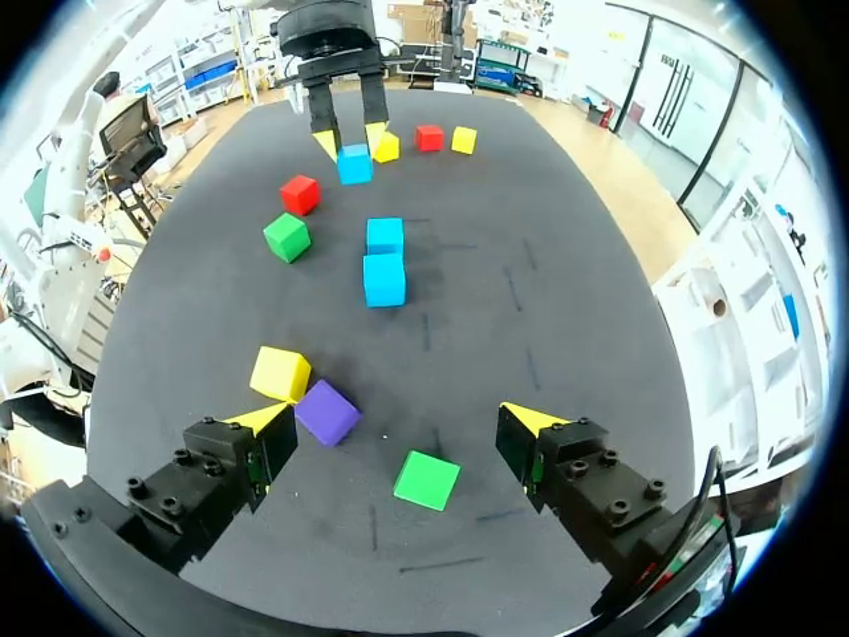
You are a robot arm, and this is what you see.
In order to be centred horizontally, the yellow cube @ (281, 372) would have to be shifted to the right.
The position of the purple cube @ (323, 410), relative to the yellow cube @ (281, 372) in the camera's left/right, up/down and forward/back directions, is 3.0 centimeters to the right, 2.0 centimeters down and 0.9 centimeters back.
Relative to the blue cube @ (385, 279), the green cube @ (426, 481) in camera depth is closer.
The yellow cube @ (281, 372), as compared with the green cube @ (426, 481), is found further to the left in the image.
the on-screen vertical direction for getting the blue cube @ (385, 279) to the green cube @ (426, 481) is down
